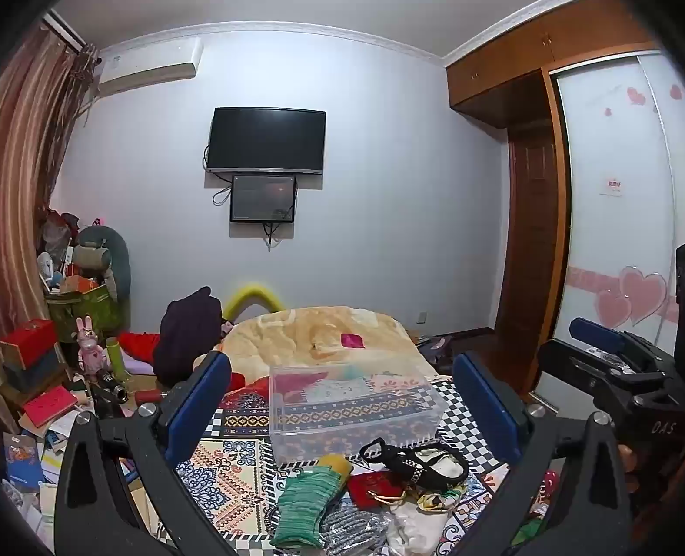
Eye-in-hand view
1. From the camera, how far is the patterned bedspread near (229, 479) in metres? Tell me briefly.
Its depth is about 0.262 meters.
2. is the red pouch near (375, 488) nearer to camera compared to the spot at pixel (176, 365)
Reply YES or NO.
YES
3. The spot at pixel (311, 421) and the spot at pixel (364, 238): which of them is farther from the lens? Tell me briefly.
The spot at pixel (364, 238).
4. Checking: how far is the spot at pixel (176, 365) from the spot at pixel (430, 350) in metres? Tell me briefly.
About 1.471 meters apart.
